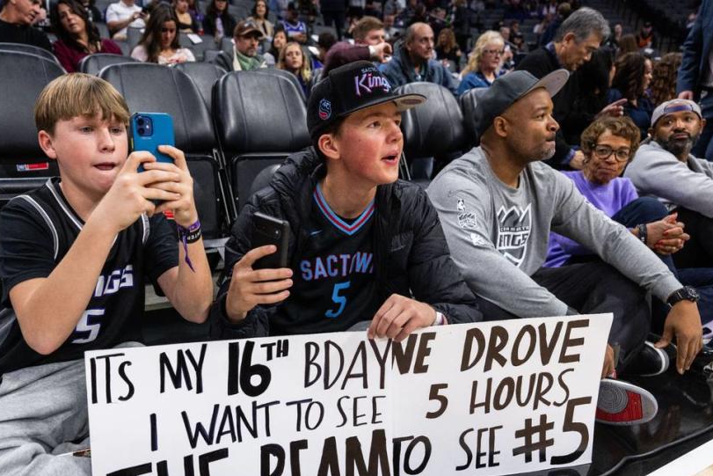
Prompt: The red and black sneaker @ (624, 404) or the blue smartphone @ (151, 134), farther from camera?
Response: the red and black sneaker

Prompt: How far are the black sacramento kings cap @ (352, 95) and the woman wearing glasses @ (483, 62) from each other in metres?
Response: roughly 3.02m

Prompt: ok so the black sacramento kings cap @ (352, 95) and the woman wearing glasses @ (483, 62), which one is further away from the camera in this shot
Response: the woman wearing glasses

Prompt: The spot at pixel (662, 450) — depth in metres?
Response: roughly 1.98m

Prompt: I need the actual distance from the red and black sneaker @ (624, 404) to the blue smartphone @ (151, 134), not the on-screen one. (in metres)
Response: roughly 1.34m

